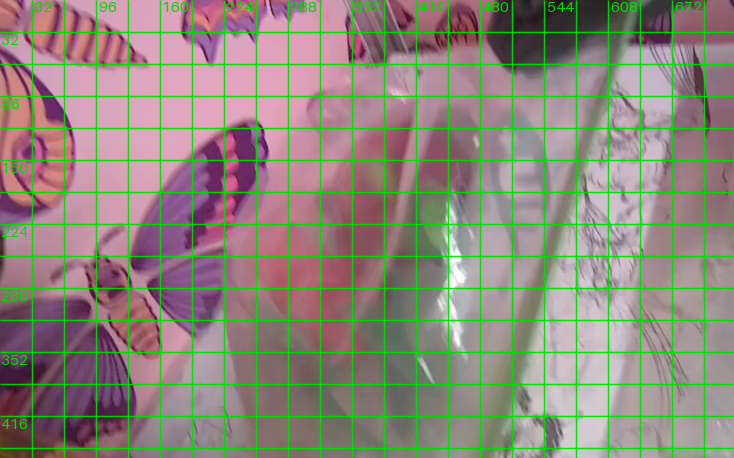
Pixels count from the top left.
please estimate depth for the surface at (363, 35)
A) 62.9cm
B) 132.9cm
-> A
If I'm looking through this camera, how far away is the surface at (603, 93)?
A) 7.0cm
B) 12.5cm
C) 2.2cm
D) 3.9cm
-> B
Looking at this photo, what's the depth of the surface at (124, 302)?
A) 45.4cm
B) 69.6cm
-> A
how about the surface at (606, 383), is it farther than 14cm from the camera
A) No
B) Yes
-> B
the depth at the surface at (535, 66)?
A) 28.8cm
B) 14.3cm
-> B
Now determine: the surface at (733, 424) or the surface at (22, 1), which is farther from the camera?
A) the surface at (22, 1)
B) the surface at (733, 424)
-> A
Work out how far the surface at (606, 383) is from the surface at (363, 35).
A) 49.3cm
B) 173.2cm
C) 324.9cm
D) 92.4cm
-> A
